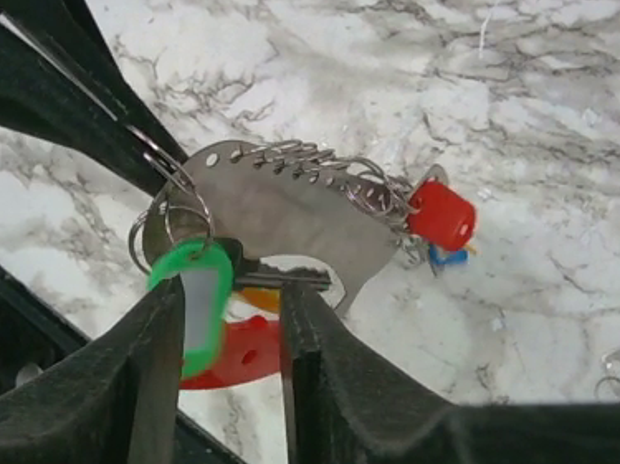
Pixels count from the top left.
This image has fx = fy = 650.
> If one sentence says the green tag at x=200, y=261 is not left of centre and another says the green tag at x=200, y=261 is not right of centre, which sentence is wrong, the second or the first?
the first
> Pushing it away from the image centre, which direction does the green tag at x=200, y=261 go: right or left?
left
